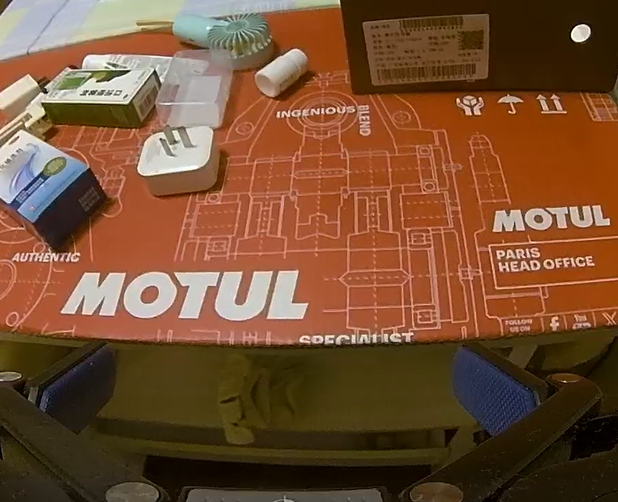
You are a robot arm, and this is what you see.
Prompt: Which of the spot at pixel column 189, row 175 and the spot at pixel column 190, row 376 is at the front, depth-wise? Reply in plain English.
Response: The spot at pixel column 189, row 175 is the nearer one.

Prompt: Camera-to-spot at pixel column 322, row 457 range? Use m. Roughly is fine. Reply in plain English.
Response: Somewhere near 0.71m.

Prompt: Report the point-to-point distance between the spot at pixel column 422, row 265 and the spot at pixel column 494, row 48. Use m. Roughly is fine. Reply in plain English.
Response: My estimate is 0.19m.

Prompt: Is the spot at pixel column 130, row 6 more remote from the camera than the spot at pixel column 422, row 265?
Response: yes

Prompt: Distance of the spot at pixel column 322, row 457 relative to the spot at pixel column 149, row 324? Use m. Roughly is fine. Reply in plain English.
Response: roughly 0.47m

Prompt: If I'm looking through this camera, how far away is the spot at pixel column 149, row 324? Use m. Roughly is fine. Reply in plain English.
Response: Its depth is about 0.33m.

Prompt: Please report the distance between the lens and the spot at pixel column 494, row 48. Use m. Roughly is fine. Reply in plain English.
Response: About 0.38m from the camera.

